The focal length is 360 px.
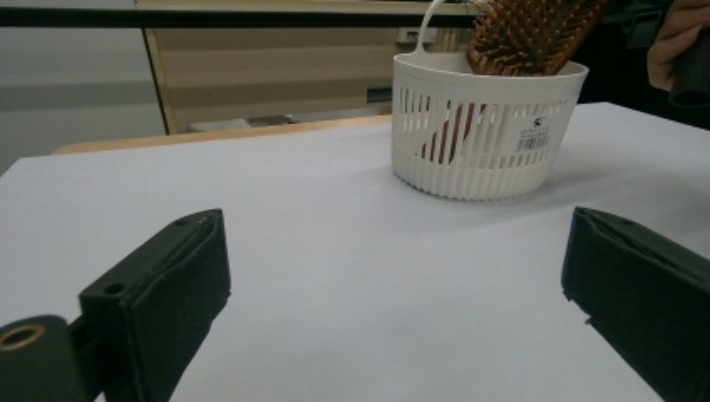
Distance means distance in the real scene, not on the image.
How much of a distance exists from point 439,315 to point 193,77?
1.35 metres

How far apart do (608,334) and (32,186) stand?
1.296 feet

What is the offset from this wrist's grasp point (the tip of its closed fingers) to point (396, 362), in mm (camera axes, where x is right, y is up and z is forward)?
(9, -67, 54)

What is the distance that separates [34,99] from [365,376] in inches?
55.81

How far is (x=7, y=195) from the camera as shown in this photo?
28.7 cm

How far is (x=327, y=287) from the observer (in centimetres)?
20.9

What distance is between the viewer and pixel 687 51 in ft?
0.79

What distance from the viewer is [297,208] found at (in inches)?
11.20

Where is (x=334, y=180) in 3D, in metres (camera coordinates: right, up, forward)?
(-0.019, 0.019, 0.329)

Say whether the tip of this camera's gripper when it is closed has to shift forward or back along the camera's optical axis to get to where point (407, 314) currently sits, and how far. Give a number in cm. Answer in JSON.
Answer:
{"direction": "forward", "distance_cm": 8.0}

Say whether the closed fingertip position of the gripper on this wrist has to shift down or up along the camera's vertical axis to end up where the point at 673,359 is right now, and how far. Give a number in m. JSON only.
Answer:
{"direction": "down", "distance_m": 0.020}

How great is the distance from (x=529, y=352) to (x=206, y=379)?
5.90 inches

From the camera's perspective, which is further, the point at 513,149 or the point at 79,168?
the point at 79,168

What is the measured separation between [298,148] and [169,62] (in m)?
1.10

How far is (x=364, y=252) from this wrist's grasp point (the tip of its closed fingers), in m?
0.13

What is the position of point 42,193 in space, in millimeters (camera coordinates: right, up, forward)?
(-254, 6, 292)

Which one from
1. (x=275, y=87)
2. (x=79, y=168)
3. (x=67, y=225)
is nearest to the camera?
(x=67, y=225)

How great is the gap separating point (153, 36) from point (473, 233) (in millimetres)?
1304

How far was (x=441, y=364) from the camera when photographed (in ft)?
0.55

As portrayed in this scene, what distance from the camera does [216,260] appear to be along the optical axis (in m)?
0.09

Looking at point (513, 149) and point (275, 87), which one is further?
point (275, 87)

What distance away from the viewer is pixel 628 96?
38.23 inches

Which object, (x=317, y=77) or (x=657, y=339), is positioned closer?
(x=657, y=339)

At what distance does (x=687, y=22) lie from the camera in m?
0.24

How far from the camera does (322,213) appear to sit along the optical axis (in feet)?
0.92

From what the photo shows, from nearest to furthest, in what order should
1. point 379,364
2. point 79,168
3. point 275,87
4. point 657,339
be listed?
point 657,339
point 379,364
point 79,168
point 275,87

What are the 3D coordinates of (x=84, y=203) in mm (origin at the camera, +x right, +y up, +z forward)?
(-211, -2, 281)
